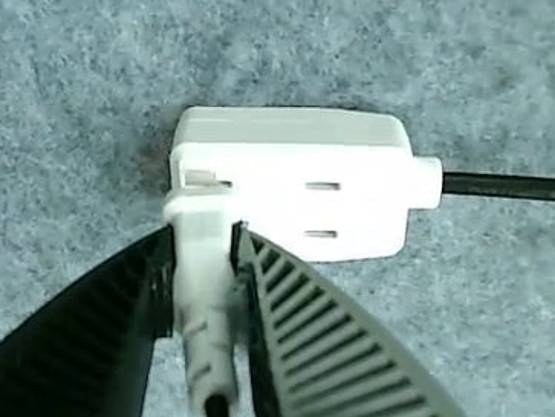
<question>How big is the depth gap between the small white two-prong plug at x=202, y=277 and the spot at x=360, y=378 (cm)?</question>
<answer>approximately 3.3 cm</answer>
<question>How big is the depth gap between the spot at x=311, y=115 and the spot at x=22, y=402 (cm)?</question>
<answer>approximately 6.1 cm</answer>
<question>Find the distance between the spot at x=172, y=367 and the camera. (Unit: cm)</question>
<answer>approximately 19.6 cm</answer>
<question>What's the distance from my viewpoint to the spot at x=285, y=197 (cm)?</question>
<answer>approximately 14.2 cm</answer>
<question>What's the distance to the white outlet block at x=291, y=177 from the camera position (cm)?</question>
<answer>approximately 14.0 cm</answer>
